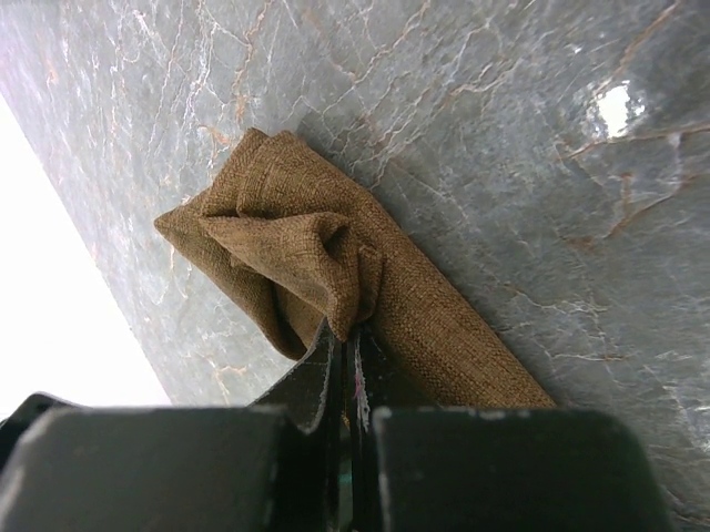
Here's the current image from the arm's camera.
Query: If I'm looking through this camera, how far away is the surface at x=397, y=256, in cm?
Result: 13 centimetres
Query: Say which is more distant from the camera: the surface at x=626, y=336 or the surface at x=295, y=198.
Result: the surface at x=295, y=198
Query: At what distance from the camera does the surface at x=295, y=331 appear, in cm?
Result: 18 centimetres
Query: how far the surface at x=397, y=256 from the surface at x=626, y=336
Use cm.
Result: 6 centimetres
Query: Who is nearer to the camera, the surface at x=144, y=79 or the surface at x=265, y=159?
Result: the surface at x=265, y=159
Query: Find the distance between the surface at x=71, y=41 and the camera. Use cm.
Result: 27 centimetres
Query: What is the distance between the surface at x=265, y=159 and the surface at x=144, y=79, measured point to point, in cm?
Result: 13 centimetres
